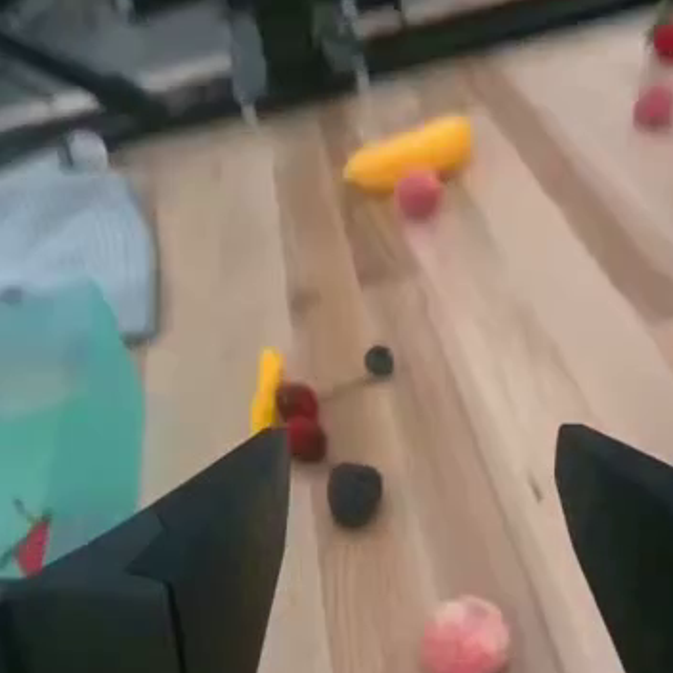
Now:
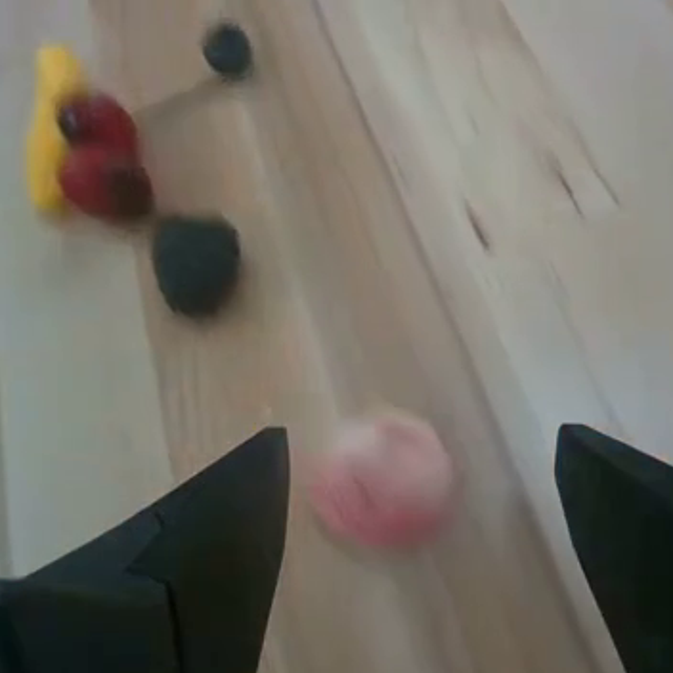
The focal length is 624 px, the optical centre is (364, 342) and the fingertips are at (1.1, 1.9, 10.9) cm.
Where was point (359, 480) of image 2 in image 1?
[451, 639]
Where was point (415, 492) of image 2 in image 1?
[487, 649]
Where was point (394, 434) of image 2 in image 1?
[474, 611]
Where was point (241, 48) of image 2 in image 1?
[388, 360]
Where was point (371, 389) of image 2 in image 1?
[461, 582]
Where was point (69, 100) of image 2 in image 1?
[281, 385]
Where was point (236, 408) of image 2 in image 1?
[371, 593]
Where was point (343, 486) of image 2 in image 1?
[440, 643]
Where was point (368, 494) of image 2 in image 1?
[456, 649]
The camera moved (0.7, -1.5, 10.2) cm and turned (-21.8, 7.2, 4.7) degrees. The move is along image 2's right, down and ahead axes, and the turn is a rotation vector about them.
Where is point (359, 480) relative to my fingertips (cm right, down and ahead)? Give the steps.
Same point in image 1: (451, 639)
Lens distortion: small
Without the rotation = (451, 639) rotated by (21.8, -7.2, -4.7) degrees = (379, 376)
Disparity in y = 376 - 480 = -104 px
Pixels from centre = 376 - 342 = 34 px
Depth = (focal length * move down - pixels from centre * move ahead) / disparity = (624 * (-1.5) - 34 * 10.2) / (-104) = (-936 - 346.8) / (-104) = -1282.8 / (-104) = 12.3 cm
Right of the camera = (x - centre x) * depth / focal length = (359 - 364) * 12.3 / 624 = -0.1 cm
Down from the camera = (y - centre y) * depth / focal length = (480 - 342) * 12.3 / 624 = 2.7 cm
Offset = (right, down, depth) - fingertips = (-0.1, 2.7, 12.3) - (1.1, 1.9, 10.9) = (-1.2, 0.8, 1.4) cm
Would closing now pinch that exact spot? maybe
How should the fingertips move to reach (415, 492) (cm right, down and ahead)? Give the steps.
Same point in image 1: (487, 649)
Lens distortion: small
Without the rotation = (487, 649) rotated by (21.8, -7.2, -4.7) degrees = (411, 381)
Disparity in y = 381 - 492 = -111 px
Pixels from centre = 381 - 342 = 39 px
Depth = (focal length * move down - pixels from centre * move ahead) / disparity = (624 * (-1.5) - 39 * 10.2) / (-111) = (-936 - 397.8) / (-111) = -1333.8 / (-111) = 12.0 cm
Right of the camera = (x - centre x) * depth / focal length = (415 - 364) * 12.0 / 624 = 1.0 cm
Down from the camera = (y - centre y) * depth / focal length = (492 - 342) * 12.0 / 624 = 2.9 cm
Offset = (right, down, depth) - fingertips = (1.0, 2.9, 12.0) - (1.1, 1.9, 10.9) = (-0.1, 1.0, 1.1) cm
Would closing now pinch that exact spot? maybe
